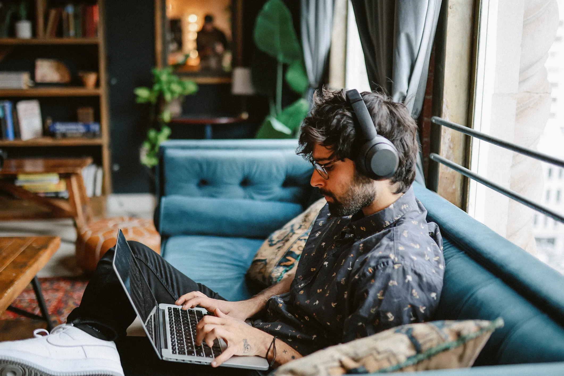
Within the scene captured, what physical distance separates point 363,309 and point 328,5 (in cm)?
296

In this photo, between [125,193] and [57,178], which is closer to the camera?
[57,178]

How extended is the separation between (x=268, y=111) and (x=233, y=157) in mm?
2060

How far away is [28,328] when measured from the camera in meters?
2.10

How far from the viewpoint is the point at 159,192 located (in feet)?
8.73

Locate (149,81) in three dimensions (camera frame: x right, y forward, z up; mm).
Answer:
(-1170, 4355, 937)

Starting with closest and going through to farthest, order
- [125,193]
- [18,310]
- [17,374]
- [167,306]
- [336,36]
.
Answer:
[17,374], [167,306], [18,310], [336,36], [125,193]

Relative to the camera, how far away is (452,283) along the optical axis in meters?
1.05

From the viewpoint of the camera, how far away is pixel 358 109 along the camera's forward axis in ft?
3.70

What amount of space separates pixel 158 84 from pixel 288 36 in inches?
45.3

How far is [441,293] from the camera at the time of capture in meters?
1.06

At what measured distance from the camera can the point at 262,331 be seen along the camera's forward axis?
46.4 inches

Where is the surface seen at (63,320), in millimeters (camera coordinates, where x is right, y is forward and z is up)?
(-1010, 2285, -613)

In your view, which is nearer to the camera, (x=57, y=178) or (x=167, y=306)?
(x=167, y=306)

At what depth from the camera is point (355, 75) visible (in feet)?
12.0

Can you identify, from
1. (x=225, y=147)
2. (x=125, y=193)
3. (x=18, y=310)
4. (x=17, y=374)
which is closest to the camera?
(x=17, y=374)

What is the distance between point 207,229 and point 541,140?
1460 mm

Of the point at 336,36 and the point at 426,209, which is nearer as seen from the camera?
the point at 426,209

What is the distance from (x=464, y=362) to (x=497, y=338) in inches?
4.8

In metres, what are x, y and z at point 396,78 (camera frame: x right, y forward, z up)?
(0.39, 1.70, 0.38)

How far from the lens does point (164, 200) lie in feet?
7.88

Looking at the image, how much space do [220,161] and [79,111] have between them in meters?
2.24

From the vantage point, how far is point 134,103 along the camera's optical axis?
4.37 meters
